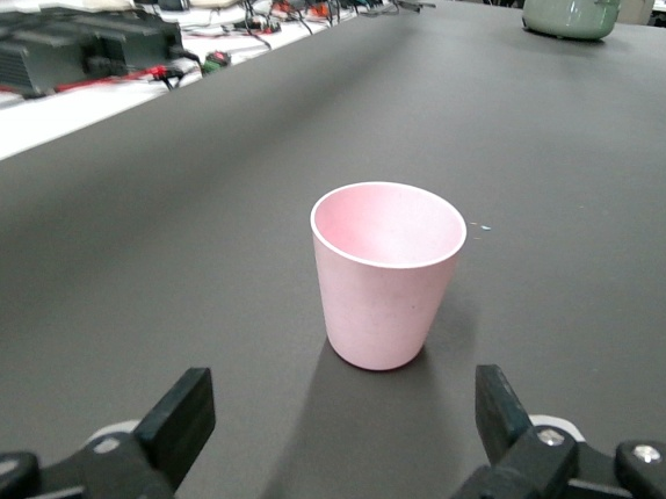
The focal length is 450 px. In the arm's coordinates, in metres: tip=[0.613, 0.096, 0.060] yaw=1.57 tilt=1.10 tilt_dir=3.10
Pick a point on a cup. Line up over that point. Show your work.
Cup: pixel (388, 238)
Where the gripper would land: (343, 480)
Offset right in the picture ≈ 0.020 m
Offset up in the picture ≈ 0.109 m
Picture right, in the arm's axes = (cos(yaw), sin(yaw)) = (cos(1.57), sin(1.57)) = (0.001, 1.000)
Picture up, in the arm's axes = (-sin(yaw), cos(yaw)) = (-1.000, 0.001)
Move = offset right × picture right + offset up × picture up = 0.020 × (0.001, 1.000) + 0.109 × (-1.000, 0.001) = (-0.109, 0.020) m
Goal = tip + move = (0.613, 0.096) + (-0.109, 0.020) = (0.504, 0.116) m
Length of the move = √((-0.109)² + 0.020²) = 0.111 m
Lined up to begin with (within 0.02 m)? 0.111 ≥ 0.02, so no
